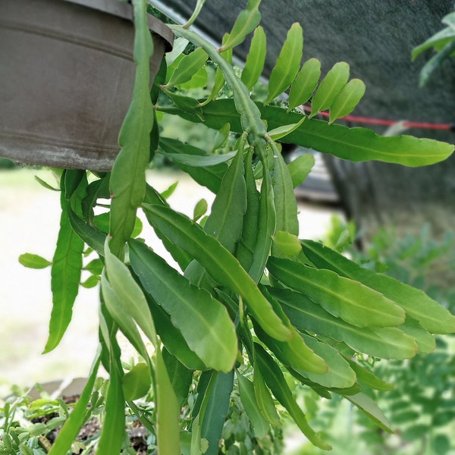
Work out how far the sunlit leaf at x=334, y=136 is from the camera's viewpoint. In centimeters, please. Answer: 84.2 cm.
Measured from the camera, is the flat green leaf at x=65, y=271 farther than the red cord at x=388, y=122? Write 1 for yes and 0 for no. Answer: 0
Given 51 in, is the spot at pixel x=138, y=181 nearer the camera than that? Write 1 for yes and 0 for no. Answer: 1
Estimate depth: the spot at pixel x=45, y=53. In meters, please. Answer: 0.751 m.
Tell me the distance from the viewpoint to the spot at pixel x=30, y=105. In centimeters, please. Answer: 75.6 cm.
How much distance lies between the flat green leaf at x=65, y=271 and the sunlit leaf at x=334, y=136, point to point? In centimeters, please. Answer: 30.2 cm.
